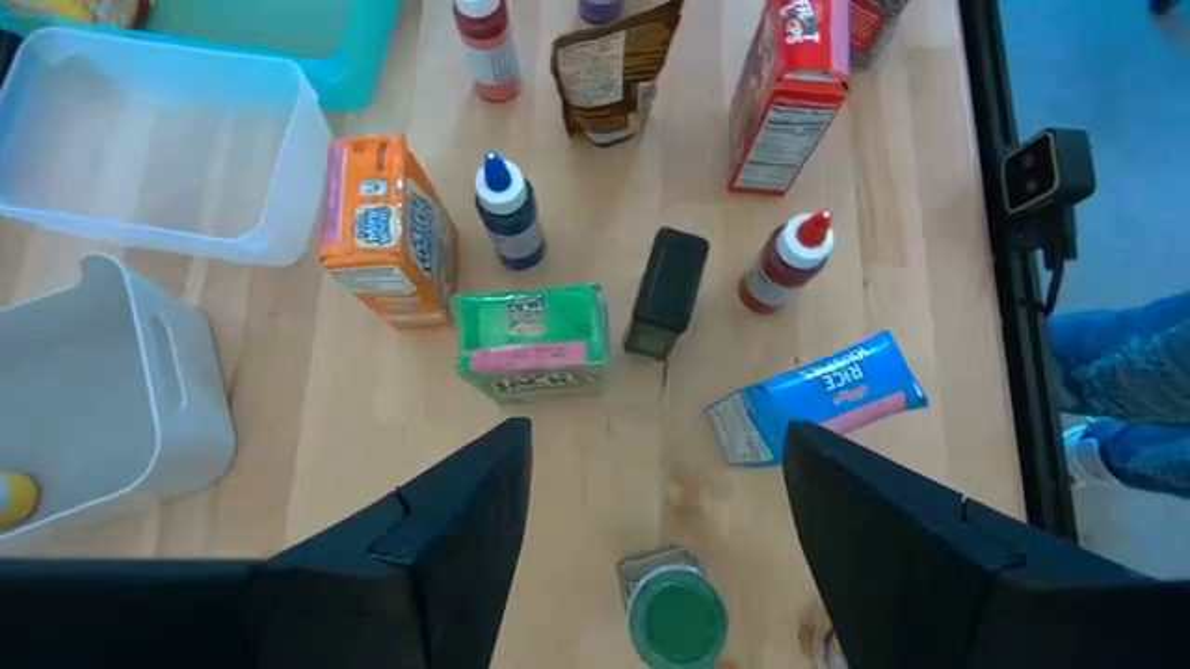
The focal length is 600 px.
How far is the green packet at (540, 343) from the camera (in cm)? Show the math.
Actual size: about 6.9 cm
Edges: (460, 350), (608, 338)
Size in the image = sqrt((608 - 460)^2 + (350 - 338)^2) = 148 px
Depth = focal length * actual size / size in the image = 600 * 6.9 / 148 = 28.0 cm
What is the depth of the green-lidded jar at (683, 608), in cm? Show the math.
Actual size: about 4.2 cm
Edges: (629, 621), (722, 600)
Size in the image = sqrt((722 - 629)^2 + (621 - 600)^2) = 95 px
Depth = focal length * actual size / size in the image = 600 * 4.2 / 95 = 26.5 cm
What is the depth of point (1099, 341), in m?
0.87
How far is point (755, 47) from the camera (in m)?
0.37
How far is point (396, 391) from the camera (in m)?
0.40
